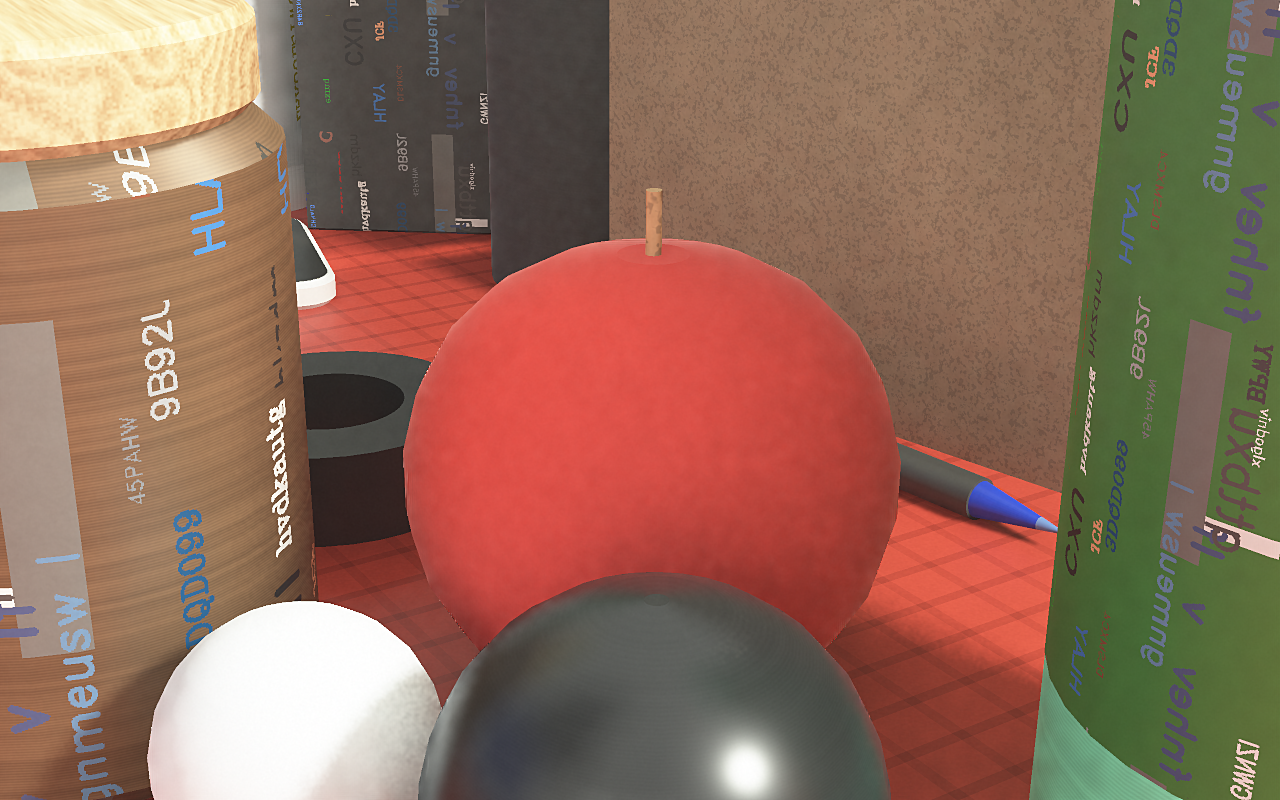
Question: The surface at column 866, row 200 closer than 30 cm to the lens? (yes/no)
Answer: No.

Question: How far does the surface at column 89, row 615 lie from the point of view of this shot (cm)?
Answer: 23.2 cm.

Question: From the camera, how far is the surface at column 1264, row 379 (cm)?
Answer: 16.6 cm.

